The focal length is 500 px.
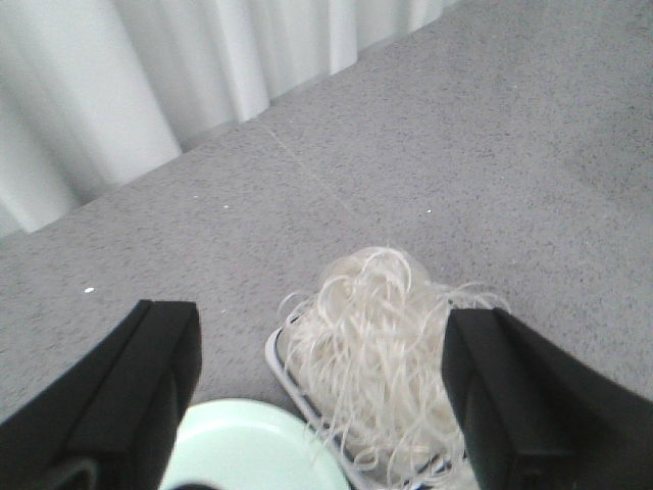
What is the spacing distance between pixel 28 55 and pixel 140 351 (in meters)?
0.462

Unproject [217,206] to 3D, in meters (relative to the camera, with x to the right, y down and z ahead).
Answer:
(-0.115, -0.016, 0.524)

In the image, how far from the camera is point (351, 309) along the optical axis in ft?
1.096

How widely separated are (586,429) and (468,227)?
428 mm

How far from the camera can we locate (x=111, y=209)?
0.530 metres

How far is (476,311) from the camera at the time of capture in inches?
4.17

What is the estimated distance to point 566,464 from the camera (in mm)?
73

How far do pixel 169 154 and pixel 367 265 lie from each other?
1.056 ft

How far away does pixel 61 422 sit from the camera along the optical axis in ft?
0.240

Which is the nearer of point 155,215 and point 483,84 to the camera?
point 155,215

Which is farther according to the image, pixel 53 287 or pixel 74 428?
pixel 53 287

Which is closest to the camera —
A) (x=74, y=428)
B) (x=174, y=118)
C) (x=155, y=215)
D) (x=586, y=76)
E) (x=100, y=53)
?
(x=74, y=428)

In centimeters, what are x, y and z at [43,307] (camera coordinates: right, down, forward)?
(-26.0, 7.8, 46.2)

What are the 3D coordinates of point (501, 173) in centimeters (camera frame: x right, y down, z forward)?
(18.3, -5.2, 52.8)

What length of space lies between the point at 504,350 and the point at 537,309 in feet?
1.216

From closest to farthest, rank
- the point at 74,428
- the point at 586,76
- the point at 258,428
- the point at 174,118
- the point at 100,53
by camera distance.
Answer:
1. the point at 74,428
2. the point at 258,428
3. the point at 100,53
4. the point at 174,118
5. the point at 586,76

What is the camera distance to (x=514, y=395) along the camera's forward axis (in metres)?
0.083

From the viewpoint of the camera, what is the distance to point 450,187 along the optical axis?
0.520 meters

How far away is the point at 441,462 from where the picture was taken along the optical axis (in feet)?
1.074

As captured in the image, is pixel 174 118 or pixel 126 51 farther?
pixel 174 118

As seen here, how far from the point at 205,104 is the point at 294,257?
23.7 cm

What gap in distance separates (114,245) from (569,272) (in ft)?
1.419

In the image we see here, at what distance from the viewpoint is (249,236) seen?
19.59 inches
